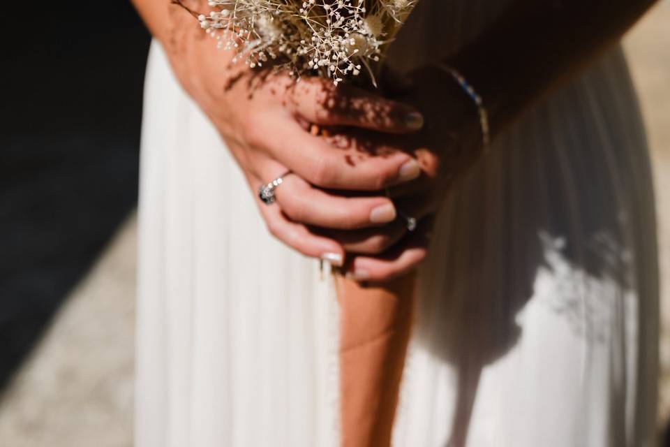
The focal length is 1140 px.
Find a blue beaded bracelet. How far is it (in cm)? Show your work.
Pixel: (474, 100)
Endpoints: (444, 63), (490, 142)
Size in the image = sqrt((490 - 444)**2 + (142 - 63)**2) = 91 px
True size ~ 4.8 cm
Depth = focal length * true size / size in the image = 1140 * 4.8 / 91 = 60.1 cm
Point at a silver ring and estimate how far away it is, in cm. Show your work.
Pixel: (403, 216)
Endpoints: (386, 188), (414, 229)
Size in the image = sqrt((414 - 386)**2 + (229 - 188)**2) = 50 px
True size ~ 2.5 cm
Depth = focal length * true size / size in the image = 1140 * 2.5 / 50 = 57.0 cm
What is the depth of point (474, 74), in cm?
60.1
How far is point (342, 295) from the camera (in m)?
0.604
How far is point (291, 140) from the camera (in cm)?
55.7
